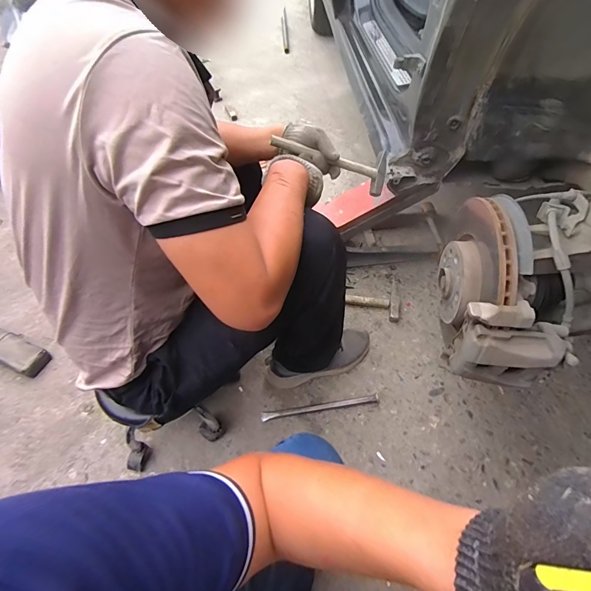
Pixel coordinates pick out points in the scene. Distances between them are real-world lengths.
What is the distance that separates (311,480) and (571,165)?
36.42 inches

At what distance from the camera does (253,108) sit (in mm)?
1596

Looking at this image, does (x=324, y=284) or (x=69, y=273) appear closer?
(x=69, y=273)

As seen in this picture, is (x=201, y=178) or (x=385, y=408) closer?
(x=201, y=178)

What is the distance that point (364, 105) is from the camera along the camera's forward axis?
97.9cm

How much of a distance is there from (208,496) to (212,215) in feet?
0.850

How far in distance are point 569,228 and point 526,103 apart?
31.0 centimetres

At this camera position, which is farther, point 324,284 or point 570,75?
point 570,75

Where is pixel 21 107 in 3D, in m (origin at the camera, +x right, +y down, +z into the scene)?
(-0.261, -0.179, 0.338)

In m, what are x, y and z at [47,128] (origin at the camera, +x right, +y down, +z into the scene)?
(-0.235, -0.158, 0.336)

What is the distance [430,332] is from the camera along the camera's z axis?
1.001 meters

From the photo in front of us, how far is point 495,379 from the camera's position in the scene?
0.577 meters

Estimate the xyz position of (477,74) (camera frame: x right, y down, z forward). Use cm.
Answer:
(34.5, -42.1, 67.4)

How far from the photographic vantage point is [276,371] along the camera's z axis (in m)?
0.874

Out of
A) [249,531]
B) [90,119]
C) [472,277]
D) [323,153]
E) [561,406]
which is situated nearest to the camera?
[249,531]

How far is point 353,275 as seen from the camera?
3.685ft

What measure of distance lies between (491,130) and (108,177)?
750 mm

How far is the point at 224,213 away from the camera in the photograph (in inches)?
15.03

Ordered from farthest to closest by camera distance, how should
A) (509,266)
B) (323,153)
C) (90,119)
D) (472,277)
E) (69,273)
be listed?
(323,153), (472,277), (509,266), (69,273), (90,119)

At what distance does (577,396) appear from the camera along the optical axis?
0.872m

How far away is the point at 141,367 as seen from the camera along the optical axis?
569 millimetres

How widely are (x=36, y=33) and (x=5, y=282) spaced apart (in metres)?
0.965

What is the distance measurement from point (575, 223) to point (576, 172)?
393 mm
